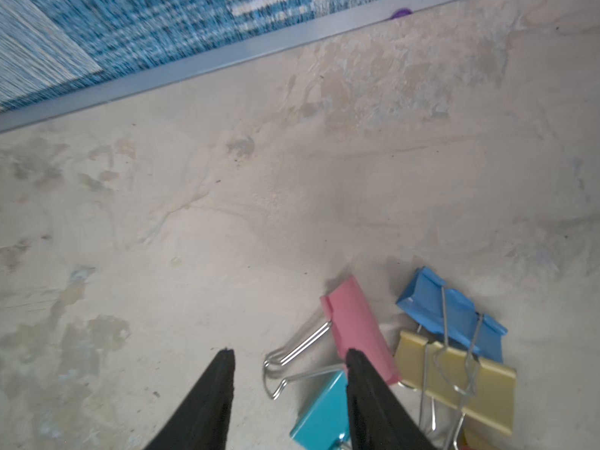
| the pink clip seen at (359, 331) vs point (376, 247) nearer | pink clip seen at (359, 331) |
